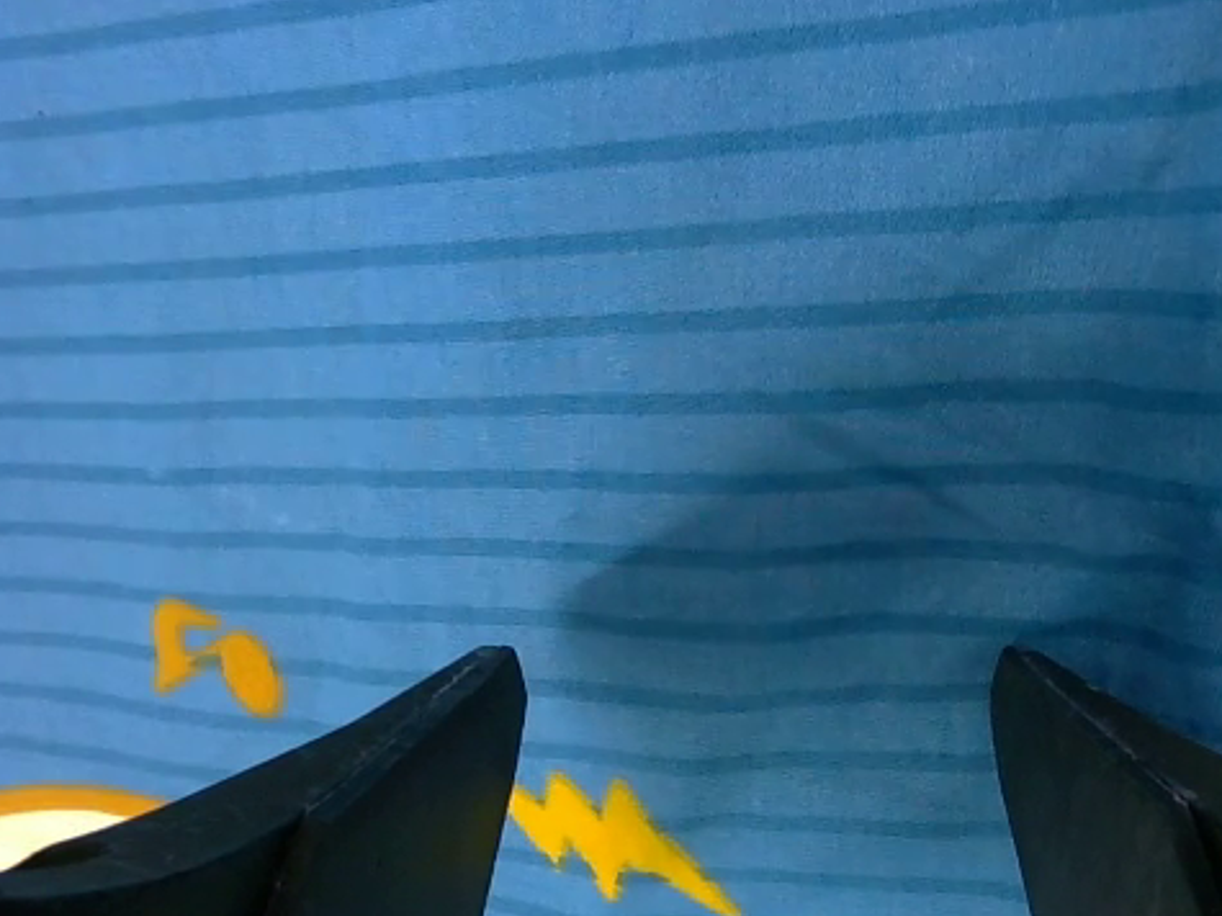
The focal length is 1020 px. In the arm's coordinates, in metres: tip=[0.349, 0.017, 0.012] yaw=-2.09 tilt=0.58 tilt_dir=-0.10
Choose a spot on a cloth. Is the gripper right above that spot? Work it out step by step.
Cloth: at (711, 250)
Going straight down, the gripper lands at: (769, 643)
Error right in the picture ≈ -0.007 m
Error up in the picture ≈ 0.059 m
Picture right, in the arm's axes = (cos(yaw), sin(yaw)) = (cos(-2.09), sin(-2.09)) = (-0.496, -0.868)
Picture up, in the arm's axes = (-sin(yaw), cos(yaw)) = (0.868, -0.496)
Move = error right * picture right + error up * picture up = -0.007 * (-0.496, -0.868) + 0.059 * (0.868, -0.496) = (0.055, -0.023) m
Goal = tip + move = (0.349, 0.017) + (0.055, -0.023) = (0.404, -0.006) m
Distance to move = sqrt(0.055^2 + (-0.023)^2) = 0.060 m
Lined up (within 0.02 m)? 0.060 >= 0.02, so no
